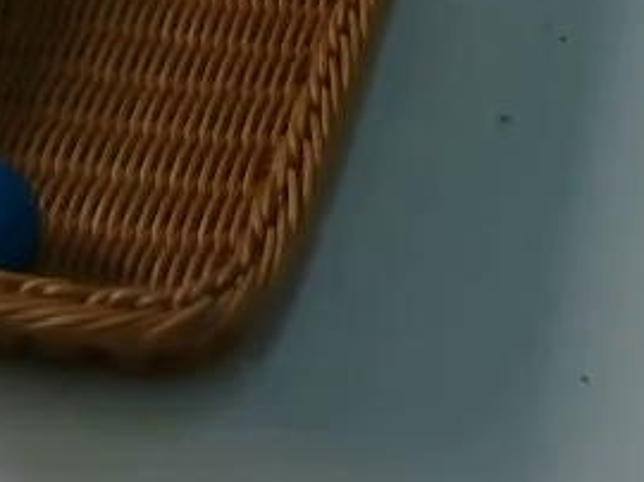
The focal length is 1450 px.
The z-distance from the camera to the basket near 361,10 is 49.9 cm.
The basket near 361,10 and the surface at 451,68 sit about 7.2 cm from each other.
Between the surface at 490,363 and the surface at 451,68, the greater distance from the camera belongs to the surface at 451,68.
